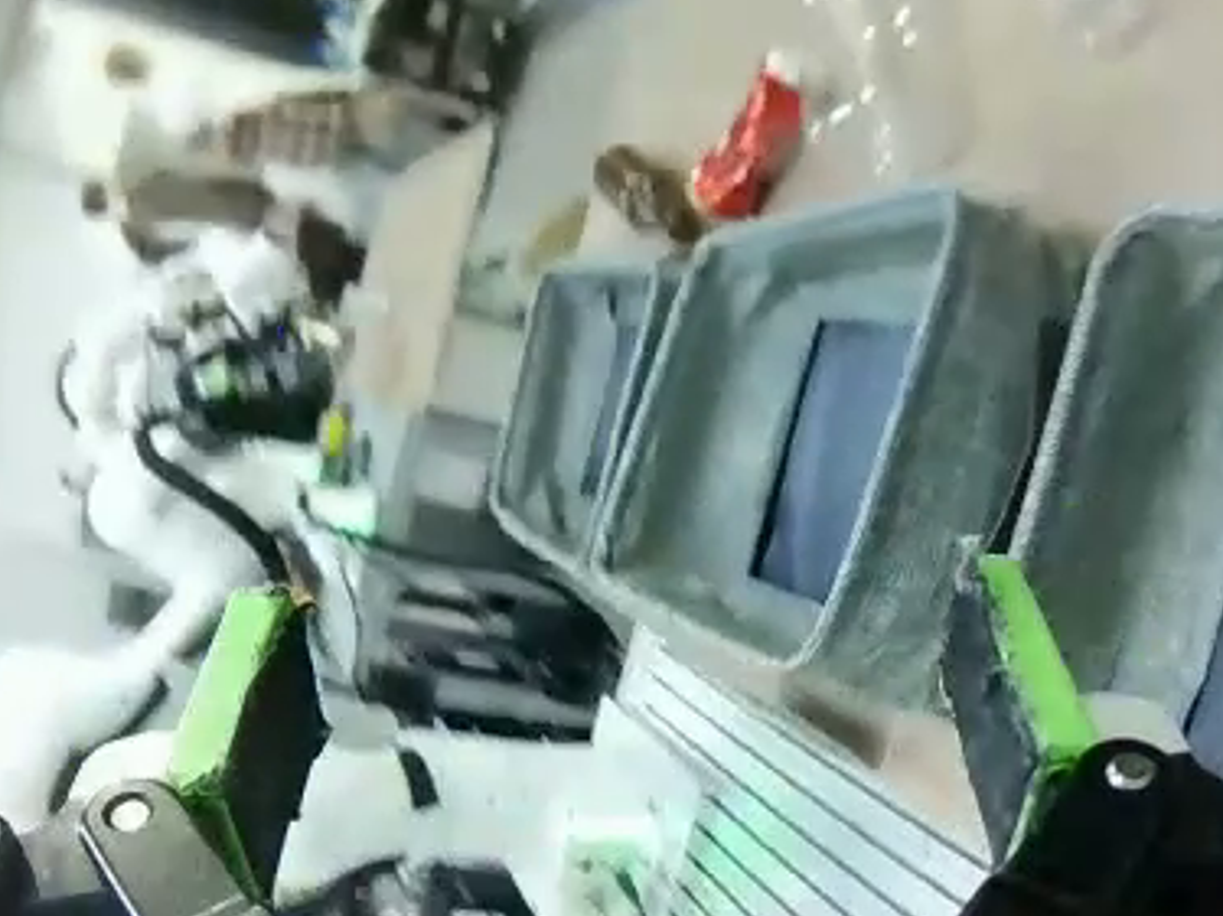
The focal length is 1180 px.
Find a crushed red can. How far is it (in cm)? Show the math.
Pixel: (738, 171)
Endpoints: (708, 216), (798, 80)
Span in the image = √((798 - 708)² + (216 - 80)²) = 163 px
Real span ≈ 11.7 cm
Depth = focal length · real span / span in the image = 1180 · 11.7 / 163 = 84.7 cm
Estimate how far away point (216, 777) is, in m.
0.109
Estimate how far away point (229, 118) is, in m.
5.844
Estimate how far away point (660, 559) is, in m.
0.716
